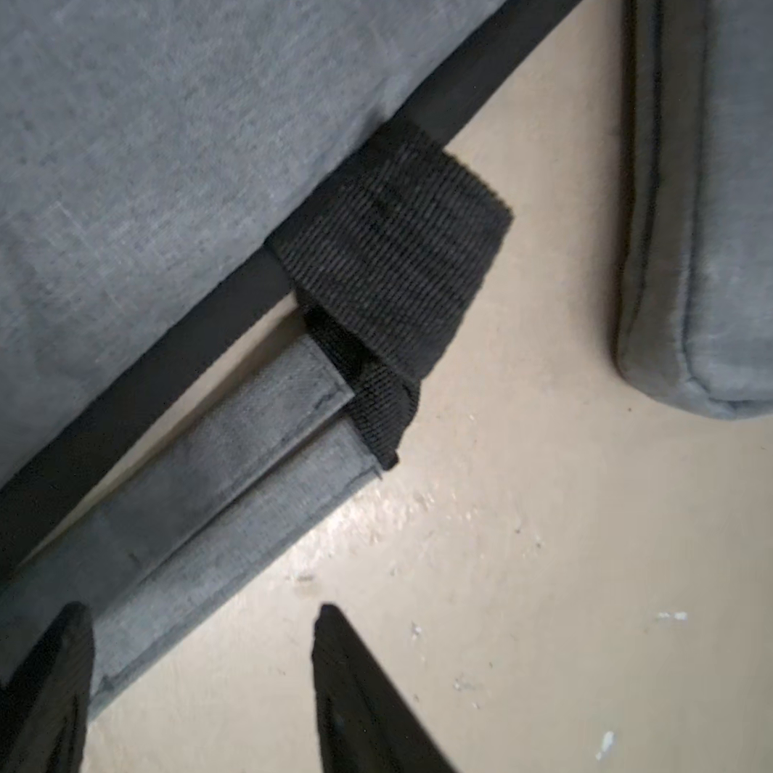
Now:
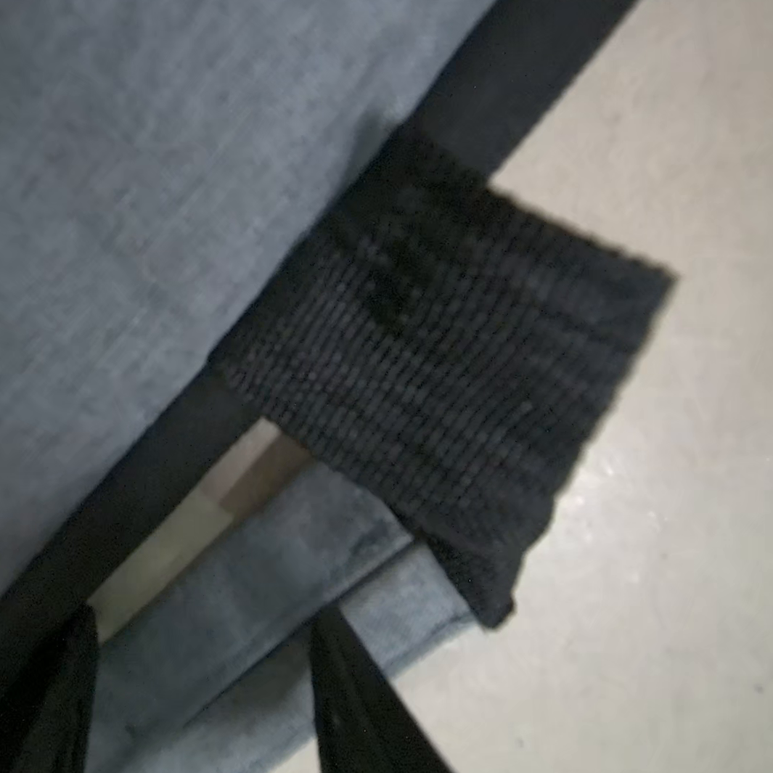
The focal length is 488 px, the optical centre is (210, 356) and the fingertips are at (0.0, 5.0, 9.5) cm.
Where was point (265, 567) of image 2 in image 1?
[251, 422]
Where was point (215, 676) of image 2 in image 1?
[204, 512]
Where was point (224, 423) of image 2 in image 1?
[268, 288]
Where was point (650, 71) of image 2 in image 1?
[482, 144]
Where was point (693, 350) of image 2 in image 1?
[494, 311]
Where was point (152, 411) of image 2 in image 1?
[228, 266]
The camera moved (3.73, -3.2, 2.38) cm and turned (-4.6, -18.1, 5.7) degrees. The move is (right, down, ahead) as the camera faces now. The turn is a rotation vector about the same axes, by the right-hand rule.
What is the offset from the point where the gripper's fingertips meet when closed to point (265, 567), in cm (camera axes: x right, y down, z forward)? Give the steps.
Match in image 1: (251, 422)
Lens distortion: small
Without the rotation = (251, 422) rotated by (4.6, 18.1, -5.7) degrees = (420, 373)
Shift in y = 373 - 567 = -194 px
Pixels from centre = 373 - 356 = 17 px
Depth = (focal length × move down - pixels from centre × move ahead) / shift = (488 × (-3.2) - 17 × 2.38) / (-194) = (-1561.6 - 40.46) / (-194) = -1602.06 / (-194) = 8.3 cm
Right of the camera ≈ 0.9 cm
Down from the camera ≈ 3.3 cm
Offset = (right, down, depth) - fingertips = (0.9, 3.3, 8.3) - (0.0, 5.0, 9.5) = (0.9, -1.7, -1.2) cm
Would closing now pinch that exact spot? no
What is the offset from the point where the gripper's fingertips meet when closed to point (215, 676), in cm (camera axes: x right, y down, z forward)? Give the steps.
Match in image 1: (204, 512)
Lens distortion: small
Without the rotation = (204, 512) rotated by (4.6, 18.1, -5.7) degrees = (375, 468)
Shift in y = 468 - 676 = -208 px
Pixels from centre = 468 - 356 = 112 px
Depth = (focal length × move down - pixels from centre × move ahead) / shift = (488 × (-3.2) - 112 × 2.38) / (-208) = (-1561.6 - 266.56) / (-208) = -1828.16 / (-208) = 8.8 cm
Right of the camera ≈ 0.1 cm
Down from the camera ≈ 5.4 cm
Offset = (right, down, depth) - fingertips = (0.1, 5.4, 8.8) - (0.0, 5.0, 9.5) = (0.1, 0.4, -0.7) cm
Would closing now pinch that exact spot? yes
